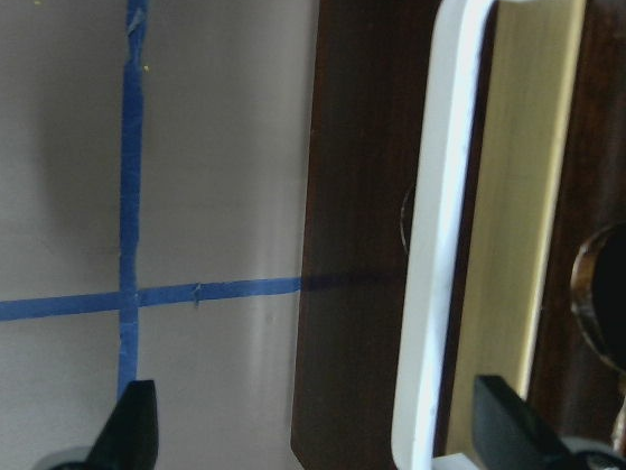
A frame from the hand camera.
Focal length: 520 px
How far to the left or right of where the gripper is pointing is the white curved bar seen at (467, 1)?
right 41 mm

